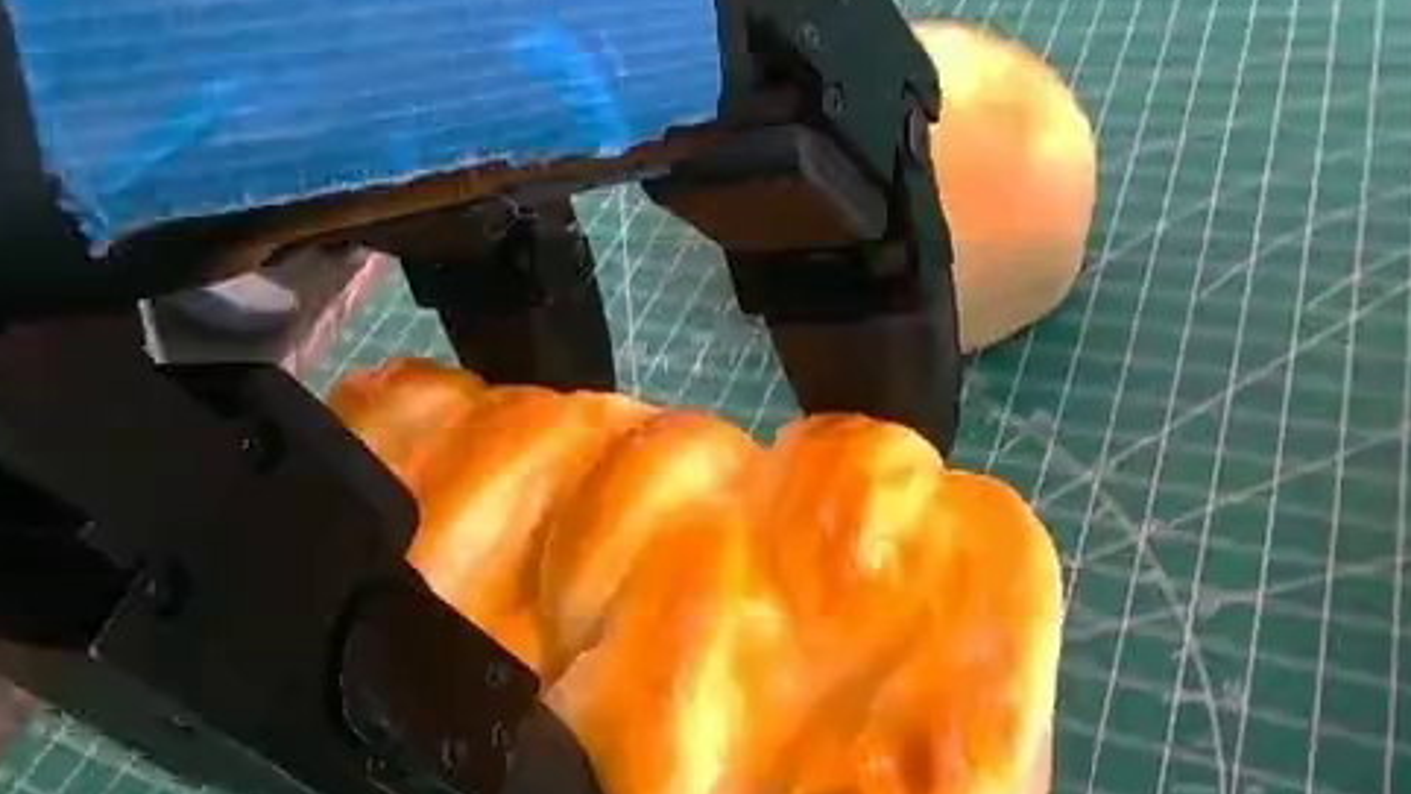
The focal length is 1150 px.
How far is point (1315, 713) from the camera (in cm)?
16.9
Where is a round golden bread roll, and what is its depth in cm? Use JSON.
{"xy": [1014, 136], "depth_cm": 21.4}
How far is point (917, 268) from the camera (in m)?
0.13
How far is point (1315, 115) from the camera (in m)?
0.26
